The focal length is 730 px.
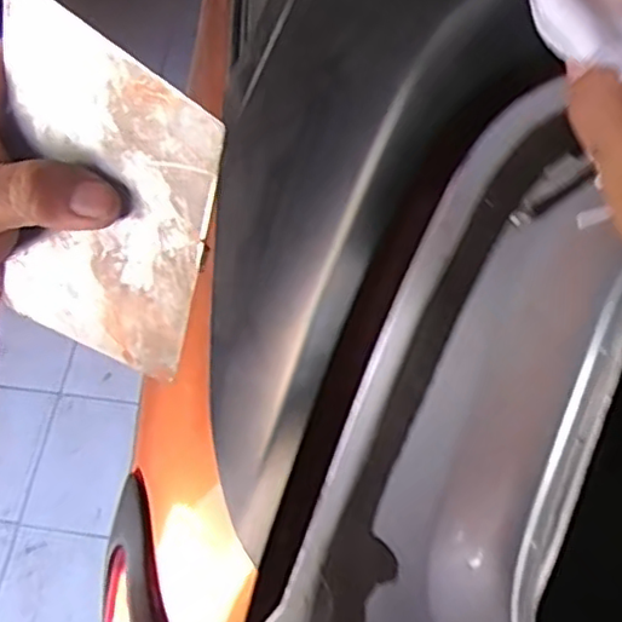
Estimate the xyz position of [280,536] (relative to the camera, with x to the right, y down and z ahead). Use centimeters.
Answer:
(-1.8, 13.1, 43.1)

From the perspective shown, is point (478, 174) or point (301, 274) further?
point (301, 274)

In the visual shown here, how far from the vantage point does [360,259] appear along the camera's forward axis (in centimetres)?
38.7

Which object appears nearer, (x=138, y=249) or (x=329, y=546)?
(x=138, y=249)

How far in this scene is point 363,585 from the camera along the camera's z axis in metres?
0.386

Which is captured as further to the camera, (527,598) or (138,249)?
(527,598)

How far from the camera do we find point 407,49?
14.36 inches

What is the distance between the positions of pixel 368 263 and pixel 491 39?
12.0 cm

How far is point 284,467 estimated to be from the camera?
43.5cm

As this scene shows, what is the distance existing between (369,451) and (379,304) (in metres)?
0.074

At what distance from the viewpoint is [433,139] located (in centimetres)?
35.1

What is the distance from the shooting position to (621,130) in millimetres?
268

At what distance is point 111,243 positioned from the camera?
0.900 ft

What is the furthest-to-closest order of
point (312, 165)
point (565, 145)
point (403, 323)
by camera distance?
1. point (312, 165)
2. point (403, 323)
3. point (565, 145)

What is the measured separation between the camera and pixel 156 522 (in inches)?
22.45

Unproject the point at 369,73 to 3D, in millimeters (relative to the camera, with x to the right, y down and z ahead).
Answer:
(31, -127, 391)

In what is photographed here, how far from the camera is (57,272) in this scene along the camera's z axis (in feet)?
0.989

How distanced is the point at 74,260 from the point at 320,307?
158mm

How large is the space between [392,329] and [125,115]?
173 millimetres

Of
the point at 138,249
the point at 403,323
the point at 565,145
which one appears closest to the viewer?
the point at 138,249

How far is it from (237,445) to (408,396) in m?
0.151

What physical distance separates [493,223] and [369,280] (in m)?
0.071

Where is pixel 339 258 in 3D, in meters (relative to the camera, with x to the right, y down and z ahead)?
(0.015, -0.028, 0.397)
